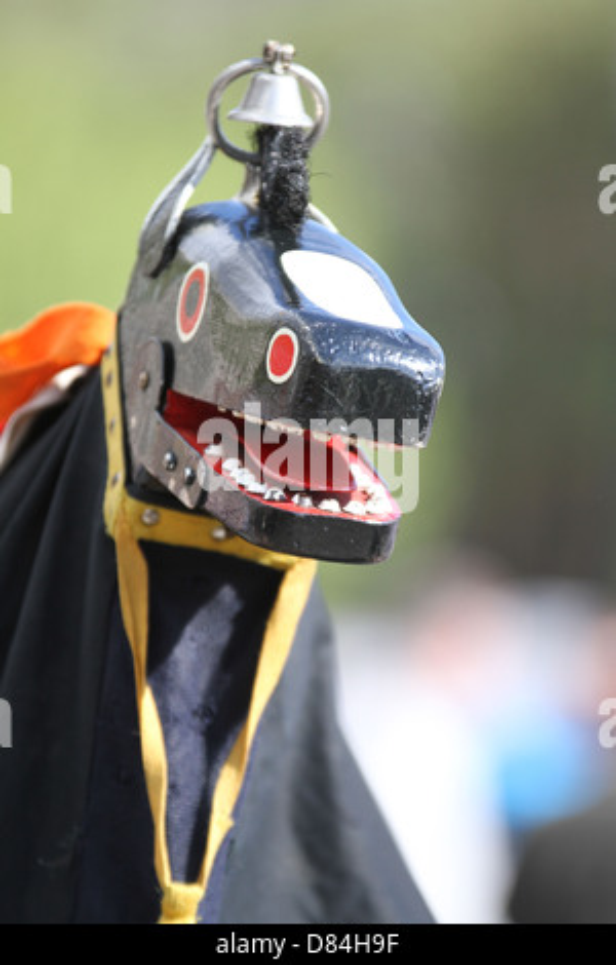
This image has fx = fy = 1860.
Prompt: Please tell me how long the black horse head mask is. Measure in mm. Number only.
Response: 241

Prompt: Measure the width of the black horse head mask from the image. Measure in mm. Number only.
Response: 147

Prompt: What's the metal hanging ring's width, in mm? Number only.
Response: 67

